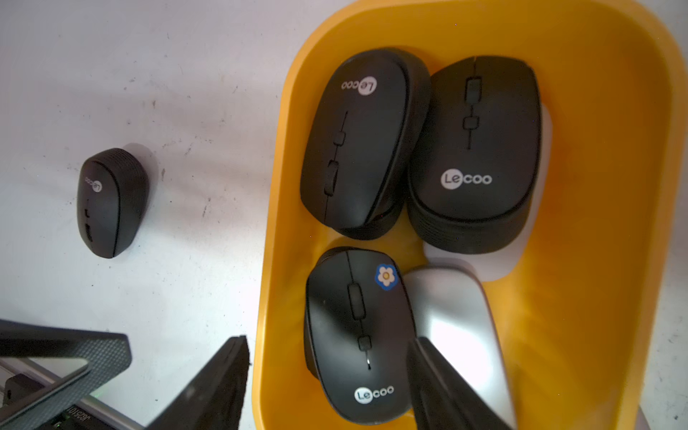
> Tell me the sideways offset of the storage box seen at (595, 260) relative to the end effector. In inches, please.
right: 5 in
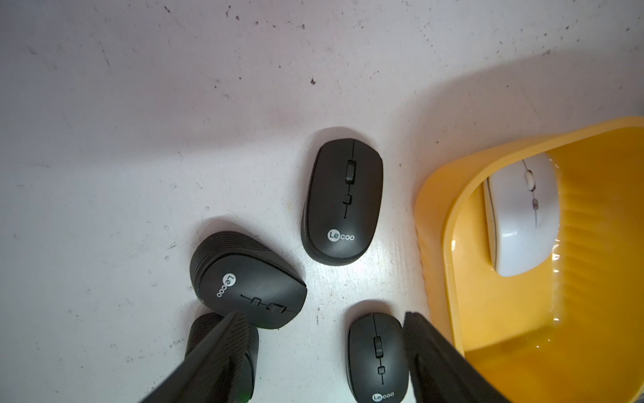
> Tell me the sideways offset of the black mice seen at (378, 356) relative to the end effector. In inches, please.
right: 2 in
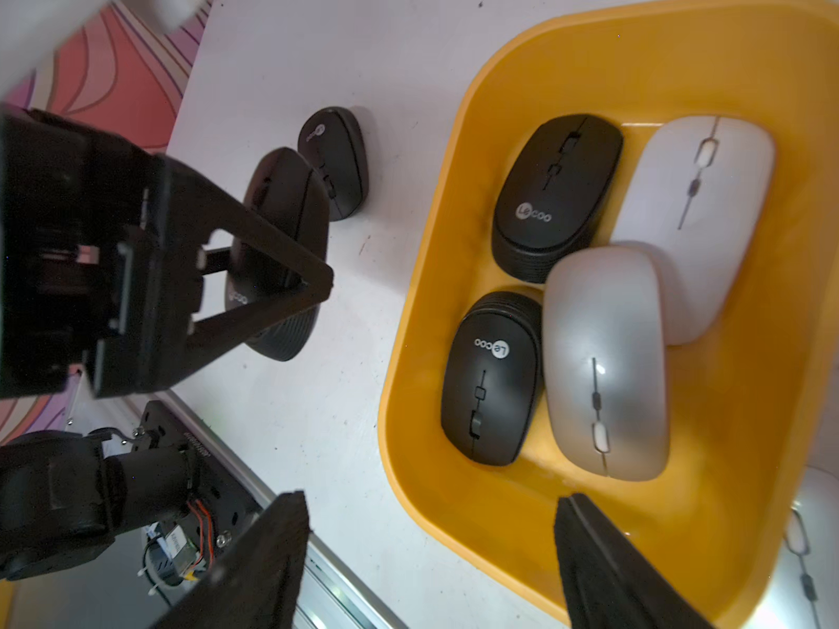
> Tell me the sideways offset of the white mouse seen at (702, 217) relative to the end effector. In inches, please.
right: 5 in
